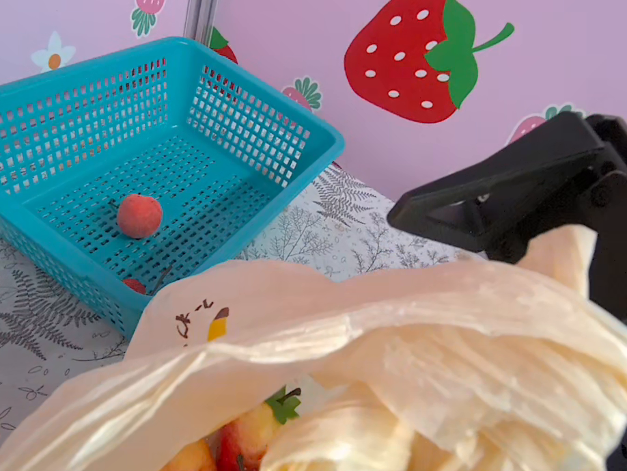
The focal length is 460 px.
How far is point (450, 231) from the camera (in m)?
0.188
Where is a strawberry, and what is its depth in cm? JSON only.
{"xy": [408, 61], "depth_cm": 64.9}
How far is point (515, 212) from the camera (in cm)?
19.2
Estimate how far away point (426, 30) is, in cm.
61.9
